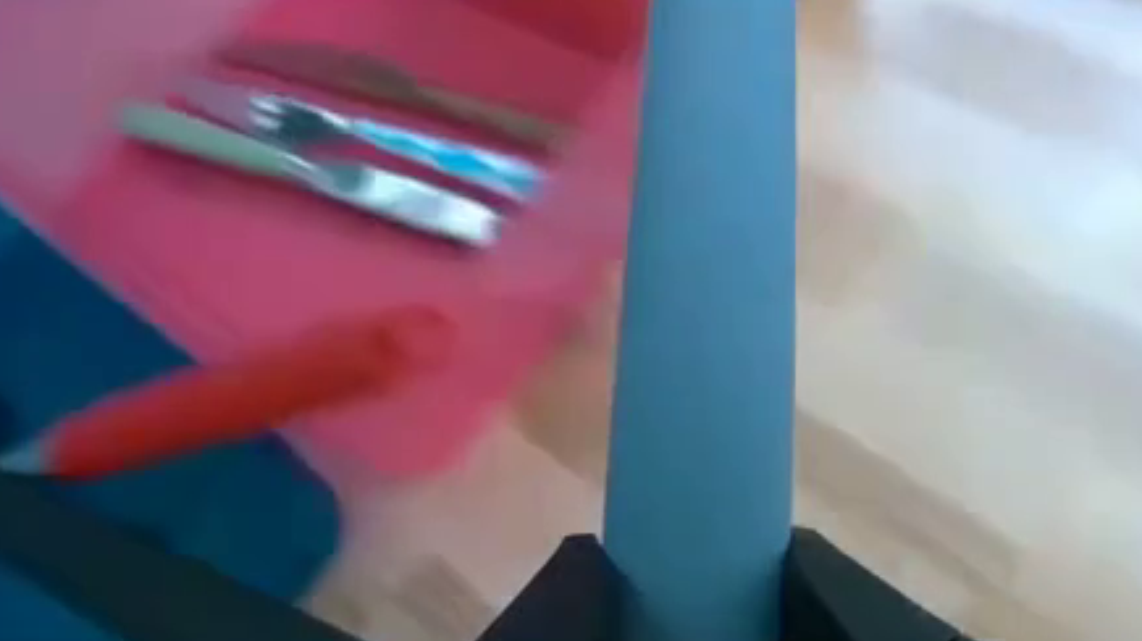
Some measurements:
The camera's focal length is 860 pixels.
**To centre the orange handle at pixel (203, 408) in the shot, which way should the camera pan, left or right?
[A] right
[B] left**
B

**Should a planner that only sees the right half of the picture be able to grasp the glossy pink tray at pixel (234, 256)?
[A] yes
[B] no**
B

